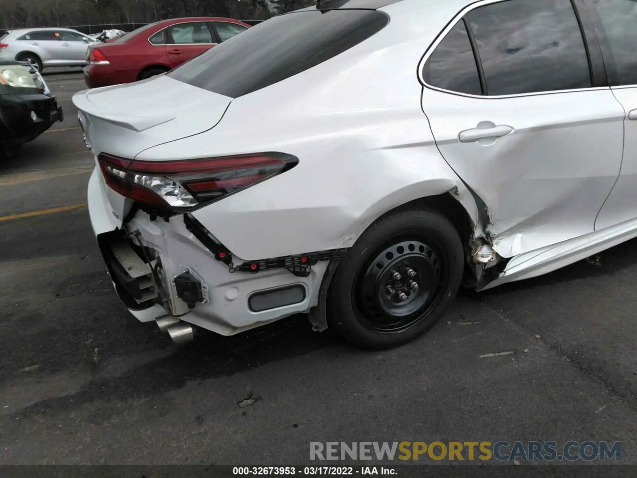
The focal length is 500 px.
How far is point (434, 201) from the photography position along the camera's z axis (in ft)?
8.13

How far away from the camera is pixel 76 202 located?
16.1 feet

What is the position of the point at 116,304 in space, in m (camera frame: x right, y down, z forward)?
(-1.27, 0.41, 3.16)

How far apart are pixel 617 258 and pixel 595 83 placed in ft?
4.84

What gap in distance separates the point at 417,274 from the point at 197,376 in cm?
122

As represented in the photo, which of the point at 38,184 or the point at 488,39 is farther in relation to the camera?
the point at 38,184

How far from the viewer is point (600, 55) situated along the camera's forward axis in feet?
9.05

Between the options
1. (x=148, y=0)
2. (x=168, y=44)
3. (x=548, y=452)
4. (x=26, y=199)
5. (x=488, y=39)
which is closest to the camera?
(x=548, y=452)

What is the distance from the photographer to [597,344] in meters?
2.71

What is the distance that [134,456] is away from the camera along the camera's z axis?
2.10 metres

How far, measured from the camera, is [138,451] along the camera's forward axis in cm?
212

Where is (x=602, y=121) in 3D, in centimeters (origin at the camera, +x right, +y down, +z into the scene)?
(153, -63, 271)

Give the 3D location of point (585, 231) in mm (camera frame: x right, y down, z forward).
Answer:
(1609, -43, 3025)

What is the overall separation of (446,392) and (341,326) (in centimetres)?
59

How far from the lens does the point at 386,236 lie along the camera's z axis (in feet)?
7.63

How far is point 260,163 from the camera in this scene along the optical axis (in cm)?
195

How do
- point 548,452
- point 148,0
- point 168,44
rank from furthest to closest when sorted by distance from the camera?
point 148,0, point 168,44, point 548,452

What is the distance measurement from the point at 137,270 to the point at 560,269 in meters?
2.78

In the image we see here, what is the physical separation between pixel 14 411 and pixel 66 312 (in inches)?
32.9

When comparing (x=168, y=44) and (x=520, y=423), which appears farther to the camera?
(x=168, y=44)

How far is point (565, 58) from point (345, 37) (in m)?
1.23

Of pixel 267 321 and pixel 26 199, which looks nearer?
pixel 267 321

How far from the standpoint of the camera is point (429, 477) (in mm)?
2004
